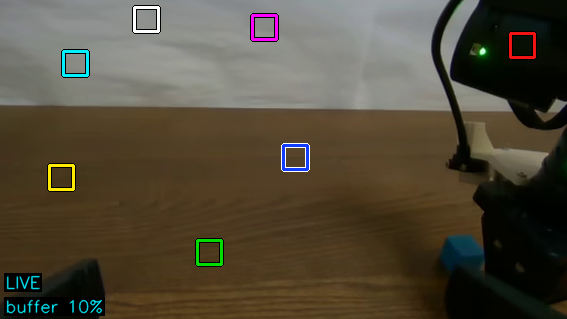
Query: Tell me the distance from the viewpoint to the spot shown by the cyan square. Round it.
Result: Its depth is about 55 centimeters.
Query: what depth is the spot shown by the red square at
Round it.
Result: Looks like 19 centimeters.
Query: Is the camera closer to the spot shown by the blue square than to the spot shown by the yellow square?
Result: no
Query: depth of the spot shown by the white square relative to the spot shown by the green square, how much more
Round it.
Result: It's 20 centimeters deeper.
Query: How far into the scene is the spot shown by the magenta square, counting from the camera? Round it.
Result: Close to 57 centimeters.
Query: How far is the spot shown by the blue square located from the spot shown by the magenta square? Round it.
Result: Estimated: 23 centimeters.
